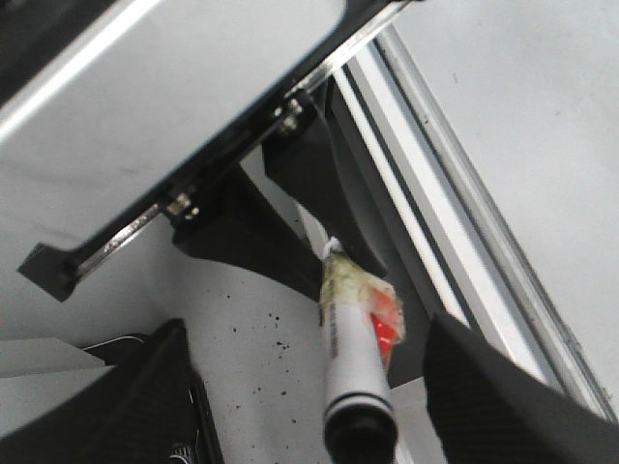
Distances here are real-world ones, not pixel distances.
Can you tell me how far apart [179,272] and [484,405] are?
3.587ft

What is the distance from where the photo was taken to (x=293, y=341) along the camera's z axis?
1058 millimetres

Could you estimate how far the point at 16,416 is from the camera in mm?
515

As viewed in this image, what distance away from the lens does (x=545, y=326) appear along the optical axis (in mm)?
243

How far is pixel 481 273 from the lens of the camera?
11.75 inches

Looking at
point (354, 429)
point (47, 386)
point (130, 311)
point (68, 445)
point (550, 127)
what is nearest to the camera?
point (68, 445)

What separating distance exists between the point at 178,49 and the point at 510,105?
20.1 cm

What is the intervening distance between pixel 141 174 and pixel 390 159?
1.051 feet

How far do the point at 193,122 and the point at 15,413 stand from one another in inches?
22.60

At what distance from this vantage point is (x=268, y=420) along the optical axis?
3.164 feet

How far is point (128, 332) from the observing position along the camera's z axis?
3.404 ft

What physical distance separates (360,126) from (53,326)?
2.976 feet

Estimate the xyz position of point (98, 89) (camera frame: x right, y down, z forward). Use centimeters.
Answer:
(-2.8, -1.7, 6.3)

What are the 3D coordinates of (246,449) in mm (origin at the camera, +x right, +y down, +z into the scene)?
(-131, 445, 932)

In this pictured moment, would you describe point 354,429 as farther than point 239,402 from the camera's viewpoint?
No

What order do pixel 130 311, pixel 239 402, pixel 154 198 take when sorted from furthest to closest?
pixel 130 311 > pixel 239 402 > pixel 154 198

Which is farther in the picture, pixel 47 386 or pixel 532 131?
pixel 47 386

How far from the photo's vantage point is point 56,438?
0.066m

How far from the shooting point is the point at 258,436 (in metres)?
0.947

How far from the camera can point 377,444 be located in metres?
0.089

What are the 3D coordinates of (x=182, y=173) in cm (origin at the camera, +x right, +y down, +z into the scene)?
(-3.9, -1.4, 14.1)

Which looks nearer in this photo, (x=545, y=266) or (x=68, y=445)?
(x=68, y=445)

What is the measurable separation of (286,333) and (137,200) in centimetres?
100.7
